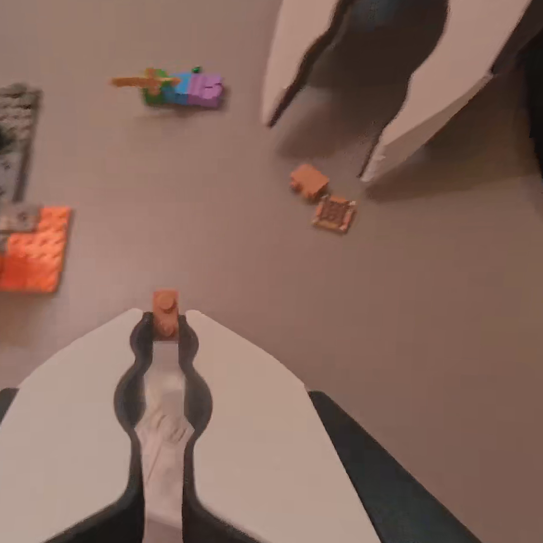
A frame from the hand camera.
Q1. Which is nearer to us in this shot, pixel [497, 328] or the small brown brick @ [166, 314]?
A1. The small brown brick @ [166, 314]

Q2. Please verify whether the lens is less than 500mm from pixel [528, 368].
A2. Yes

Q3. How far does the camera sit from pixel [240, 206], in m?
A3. Around 0.240m

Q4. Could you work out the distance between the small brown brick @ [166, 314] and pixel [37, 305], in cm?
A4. Around 12.0cm

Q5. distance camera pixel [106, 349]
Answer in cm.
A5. Around 9.9cm

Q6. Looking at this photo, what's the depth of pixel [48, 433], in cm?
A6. Around 7.2cm

